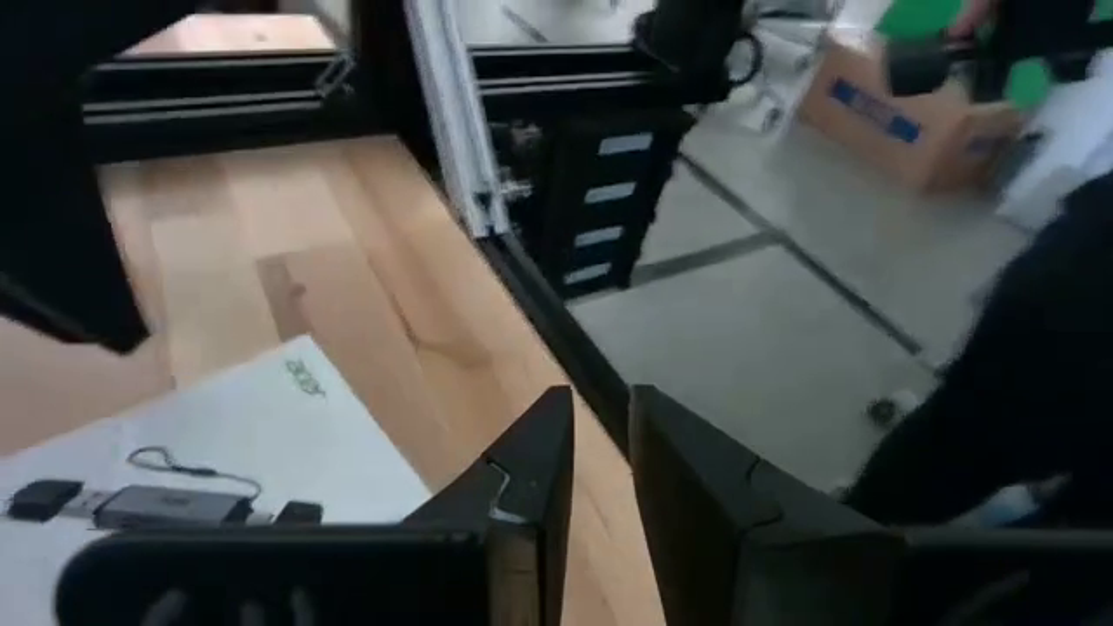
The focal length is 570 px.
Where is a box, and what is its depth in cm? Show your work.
Location: (933, 138)
Edges: (817, 71), (993, 162)
Span in pixels = √((993 − 817)² + (162 − 71)²) = 198 px
True span ≈ 73.0 cm
Depth = focal length × true span ÷ span in pixels = 570 × 73.0 ÷ 198 = 210.2 cm
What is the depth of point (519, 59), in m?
0.403
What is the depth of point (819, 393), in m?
1.176
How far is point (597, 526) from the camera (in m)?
0.179
